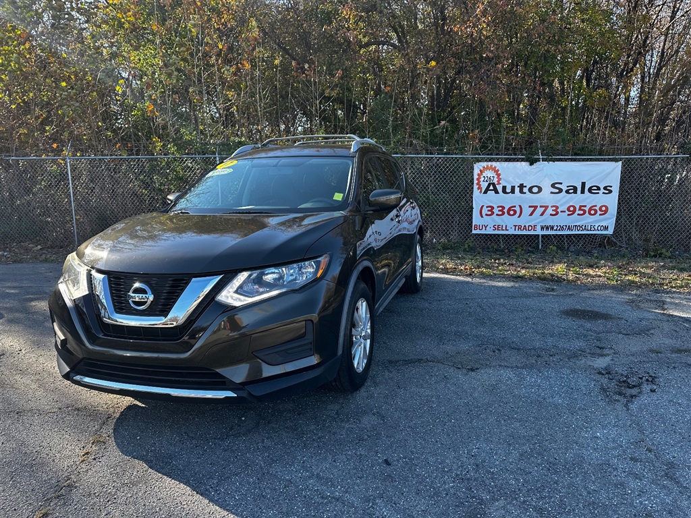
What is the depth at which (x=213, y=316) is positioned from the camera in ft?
8.98

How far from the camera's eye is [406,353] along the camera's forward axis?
4371 millimetres

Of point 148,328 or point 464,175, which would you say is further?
point 464,175

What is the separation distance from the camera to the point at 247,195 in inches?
166

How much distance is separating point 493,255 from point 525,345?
455 cm

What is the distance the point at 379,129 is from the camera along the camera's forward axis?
34.6 feet

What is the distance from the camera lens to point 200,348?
272 centimetres

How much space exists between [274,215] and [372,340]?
123 centimetres

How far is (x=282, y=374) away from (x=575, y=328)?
139 inches

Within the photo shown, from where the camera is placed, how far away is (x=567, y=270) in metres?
7.79

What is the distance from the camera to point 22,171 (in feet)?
31.5

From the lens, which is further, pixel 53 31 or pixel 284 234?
pixel 53 31

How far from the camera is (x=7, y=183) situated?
966 centimetres

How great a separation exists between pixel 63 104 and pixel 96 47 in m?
1.43

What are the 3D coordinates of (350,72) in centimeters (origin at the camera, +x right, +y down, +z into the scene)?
(11, -402, 1052)

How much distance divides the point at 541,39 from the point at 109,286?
974 cm

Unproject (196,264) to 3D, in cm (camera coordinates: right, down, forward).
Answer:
(-86, 3, 283)

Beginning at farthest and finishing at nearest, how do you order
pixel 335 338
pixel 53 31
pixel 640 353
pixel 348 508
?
pixel 53 31, pixel 640 353, pixel 335 338, pixel 348 508

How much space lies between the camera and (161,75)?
1013 cm

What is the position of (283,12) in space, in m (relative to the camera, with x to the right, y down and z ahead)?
(-1.32, -5.20, 10.30)

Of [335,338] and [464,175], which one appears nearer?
[335,338]

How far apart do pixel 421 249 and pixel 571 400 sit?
10.6ft

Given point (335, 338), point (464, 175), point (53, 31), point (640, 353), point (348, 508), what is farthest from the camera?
point (53, 31)
